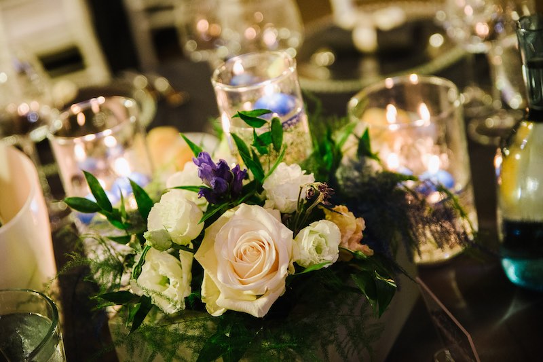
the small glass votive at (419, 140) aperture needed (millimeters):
82
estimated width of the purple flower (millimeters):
43
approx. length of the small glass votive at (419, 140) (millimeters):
168
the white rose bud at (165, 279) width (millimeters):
42
